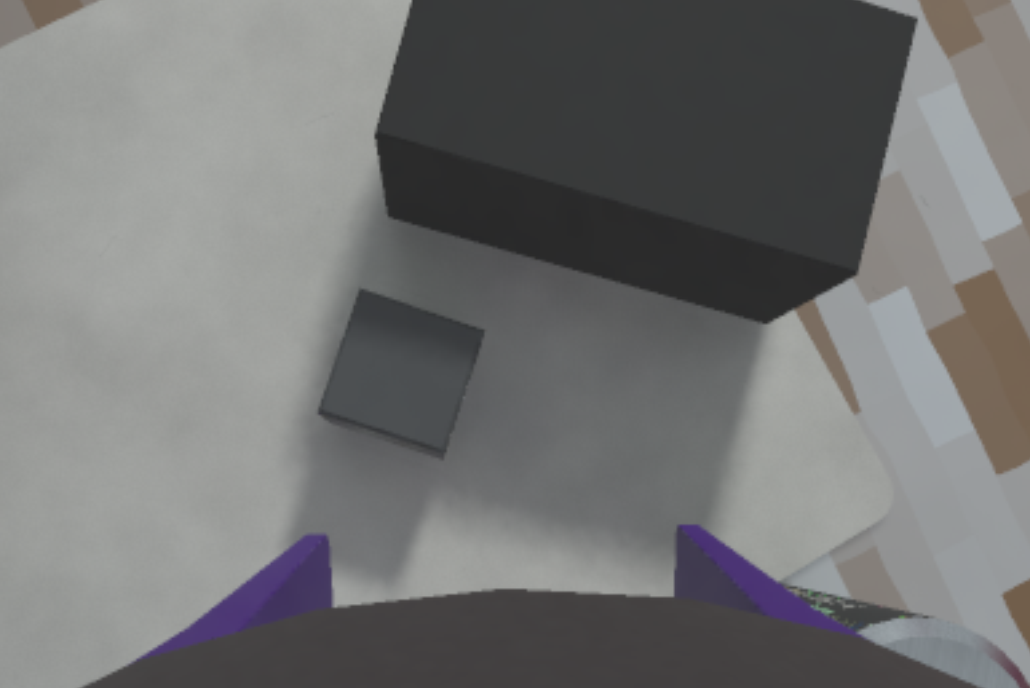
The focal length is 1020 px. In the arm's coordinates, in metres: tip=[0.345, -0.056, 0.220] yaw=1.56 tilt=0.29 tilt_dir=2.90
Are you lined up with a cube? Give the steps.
Cube: pixel (399, 373)
Spot straight below the gripper: (464, 534)
Gap right in the image ≈ -0.020 m
Gap up in the image ≈ 0.051 m
Image right, in the arm's axes = (cos(yaw), sin(yaw)) = (cos(1.56), sin(1.56)) = (0.011, 1.000)
Image up, in the arm's axes = (-sin(yaw), cos(yaw)) = (-1.000, 0.011)
Move = gap right · image right + gap up · image up = -0.020 · (0.011, 1.000) + 0.051 · (-1.000, 0.011) = (-0.051, -0.019) m
Goal = tip + move = (0.345, -0.056) + (-0.051, -0.019) = (0.294, -0.075) m
Distance to move = √((-0.051)² + (-0.019)²) = 0.054 m
Lined up (within 0.02 m)? 0.054 ≥ 0.02, so no
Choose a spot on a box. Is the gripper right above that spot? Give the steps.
Box: pixel (638, 105)
Spot straight below the gripper: (464, 534)
Gap right in the image ≈ 0.048 m
Gap up in the image ≈ 0.119 m
Image right, in the arm's axes = (cos(yaw), sin(yaw)) = (cos(1.56), sin(1.56)) = (0.011, 1.000)
Image up, in the arm's axes = (-sin(yaw), cos(yaw)) = (-1.000, 0.011)
Move = gap right · image right + gap up · image up = 0.048 · (0.011, 1.000) + 0.119 · (-1.000, 0.011) = (-0.118, 0.049) m
Goal = tip + move = (0.345, -0.056) + (-0.118, 0.049) = (0.227, -0.007) m
Distance to move = √((-0.118)² + 0.049²) = 0.128 m
Lined up (within 0.02 m)? 0.128 ≥ 0.02, so no
